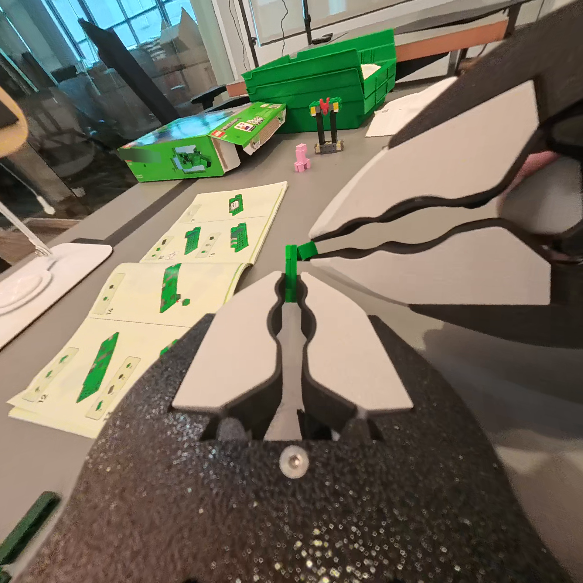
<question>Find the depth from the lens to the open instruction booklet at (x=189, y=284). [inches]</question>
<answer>About 10.5 in</answer>
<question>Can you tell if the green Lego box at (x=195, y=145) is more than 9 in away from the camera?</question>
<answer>Yes</answer>
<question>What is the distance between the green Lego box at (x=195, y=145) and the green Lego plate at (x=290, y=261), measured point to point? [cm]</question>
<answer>About 46.9 cm</answer>
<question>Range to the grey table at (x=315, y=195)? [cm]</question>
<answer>About 37.1 cm</answer>
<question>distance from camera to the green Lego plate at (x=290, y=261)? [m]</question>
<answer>About 0.135 m</answer>
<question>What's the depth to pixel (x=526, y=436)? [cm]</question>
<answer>About 13.5 cm</answer>
